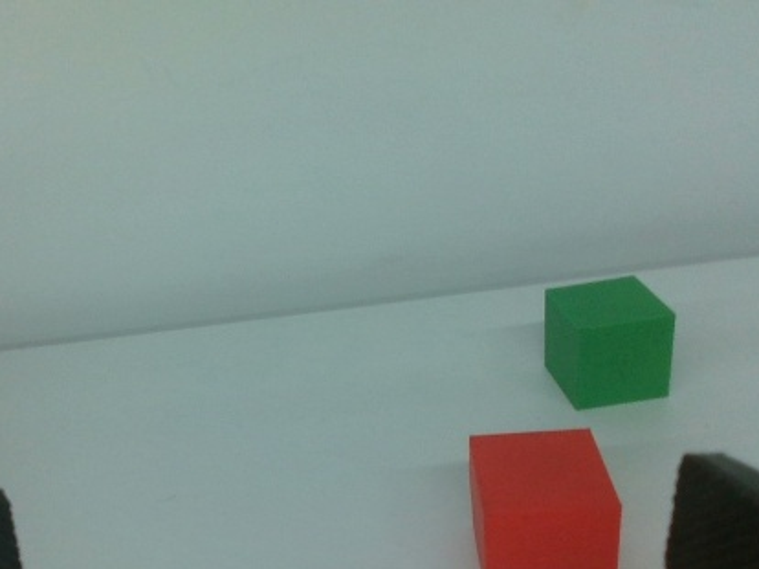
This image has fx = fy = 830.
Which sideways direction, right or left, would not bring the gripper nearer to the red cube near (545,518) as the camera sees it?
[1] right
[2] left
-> 2
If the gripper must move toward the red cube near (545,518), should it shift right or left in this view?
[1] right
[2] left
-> 1
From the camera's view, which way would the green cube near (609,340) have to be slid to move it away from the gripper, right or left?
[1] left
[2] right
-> 2
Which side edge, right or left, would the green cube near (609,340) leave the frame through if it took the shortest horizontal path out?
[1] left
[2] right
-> 2
